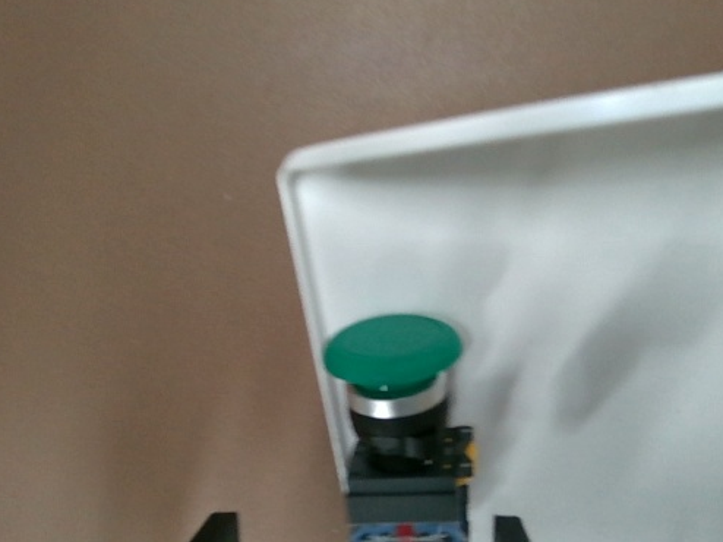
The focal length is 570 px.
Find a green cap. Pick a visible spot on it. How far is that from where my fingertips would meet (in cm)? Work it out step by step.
Where the fingertips would meet: at (370, 541), depth ≈ 16.4 cm
Green cap: at (390, 355), depth ≈ 16.8 cm
Ahead = object depth − fingertip depth = 16.8 − 16.4 = 0.4 cm
Right of the fingertips ≈ 0.6 cm
Down from the fingertips ≈ -5.4 cm
Distance = √(ahead² + right² + down²) = √(0.4² + 0.6² + (-5.4)²) = 5.4 cm
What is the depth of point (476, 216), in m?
0.18
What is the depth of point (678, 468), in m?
0.20
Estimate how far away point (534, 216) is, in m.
0.17
